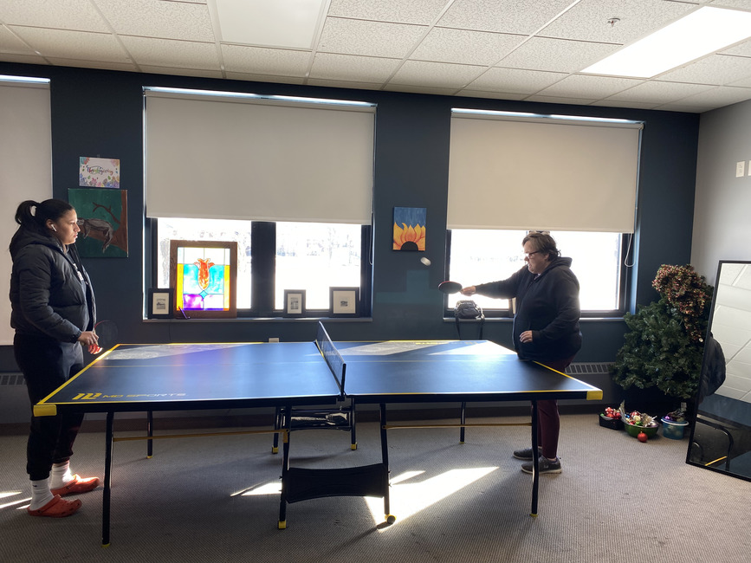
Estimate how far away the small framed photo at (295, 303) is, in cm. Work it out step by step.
Endpoints: (294, 289), (294, 317)
Physical size ~ 23.1 cm
Size in the image = 317 - 289 = 28 px
Focal length ~ 540 px
Depth = focal length * physical size / size in the image = 540 * 23.1 / 28 = 445.5 cm
